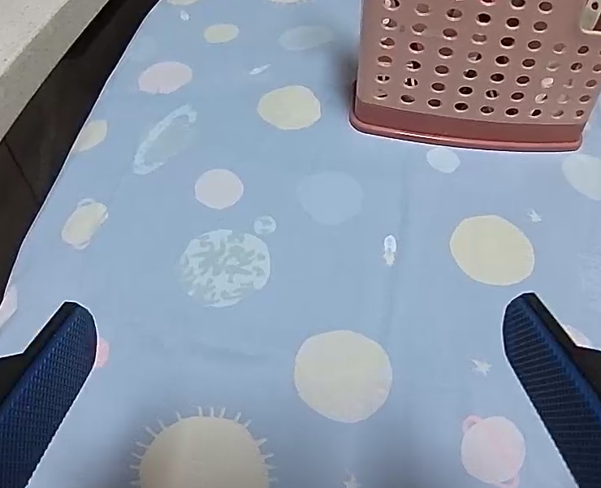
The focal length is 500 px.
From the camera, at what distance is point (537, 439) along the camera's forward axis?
22.4 centimetres

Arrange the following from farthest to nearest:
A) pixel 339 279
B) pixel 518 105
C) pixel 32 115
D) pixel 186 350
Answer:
pixel 32 115 → pixel 518 105 → pixel 339 279 → pixel 186 350

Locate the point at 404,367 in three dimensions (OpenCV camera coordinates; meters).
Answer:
(0.053, 0.065, 0.252)

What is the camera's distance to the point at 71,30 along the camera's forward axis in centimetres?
38.7

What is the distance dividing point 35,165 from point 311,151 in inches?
9.81

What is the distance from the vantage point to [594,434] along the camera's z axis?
7.2 centimetres

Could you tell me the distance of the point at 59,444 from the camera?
222 mm

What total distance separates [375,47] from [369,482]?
0.251 m

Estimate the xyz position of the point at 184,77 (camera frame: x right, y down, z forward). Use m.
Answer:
(-0.096, -0.135, 0.387)

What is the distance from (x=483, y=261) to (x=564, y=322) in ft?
0.205

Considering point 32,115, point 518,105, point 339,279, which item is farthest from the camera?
point 32,115

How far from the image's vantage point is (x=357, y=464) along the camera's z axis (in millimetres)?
225

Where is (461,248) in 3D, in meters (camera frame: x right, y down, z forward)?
(0.097, 0.004, 0.293)

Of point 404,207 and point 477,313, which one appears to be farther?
point 404,207

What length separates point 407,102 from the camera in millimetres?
326

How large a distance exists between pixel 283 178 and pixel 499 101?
15.6cm

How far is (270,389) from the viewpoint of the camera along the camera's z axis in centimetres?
24.6

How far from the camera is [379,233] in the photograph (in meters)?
0.300

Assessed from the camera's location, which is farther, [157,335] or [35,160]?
[35,160]

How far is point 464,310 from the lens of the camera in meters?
0.269

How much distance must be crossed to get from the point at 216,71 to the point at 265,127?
84 mm

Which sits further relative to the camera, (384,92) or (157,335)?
(384,92)

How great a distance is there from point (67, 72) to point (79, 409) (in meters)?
0.311
